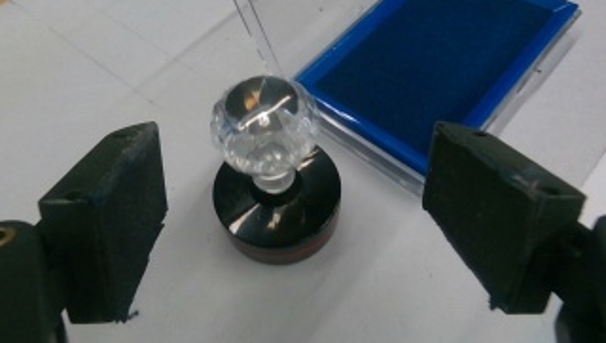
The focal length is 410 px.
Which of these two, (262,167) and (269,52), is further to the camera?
(269,52)

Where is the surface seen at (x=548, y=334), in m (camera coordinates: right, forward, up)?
(0.092, 0.159, -0.061)

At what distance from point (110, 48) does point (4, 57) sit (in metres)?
0.07

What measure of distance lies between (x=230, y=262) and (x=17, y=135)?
0.14 metres

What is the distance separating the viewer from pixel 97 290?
0.07 meters

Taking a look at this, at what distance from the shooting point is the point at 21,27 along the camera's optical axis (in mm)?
258

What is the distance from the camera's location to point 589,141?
201 mm

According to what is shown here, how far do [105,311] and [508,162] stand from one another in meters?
0.09

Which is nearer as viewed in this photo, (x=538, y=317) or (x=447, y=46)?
(x=538, y=317)

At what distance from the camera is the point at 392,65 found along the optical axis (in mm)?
209

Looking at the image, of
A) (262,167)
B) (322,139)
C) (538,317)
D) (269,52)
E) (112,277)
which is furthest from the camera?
(269,52)

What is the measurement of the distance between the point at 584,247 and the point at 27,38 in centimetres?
30.4

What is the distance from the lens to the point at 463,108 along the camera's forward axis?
7.66 inches

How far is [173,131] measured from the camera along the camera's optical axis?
211 millimetres

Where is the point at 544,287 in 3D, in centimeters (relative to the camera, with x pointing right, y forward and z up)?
(4.6, 8.2, -2.2)

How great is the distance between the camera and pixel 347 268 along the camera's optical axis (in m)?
0.17

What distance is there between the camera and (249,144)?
0.12m
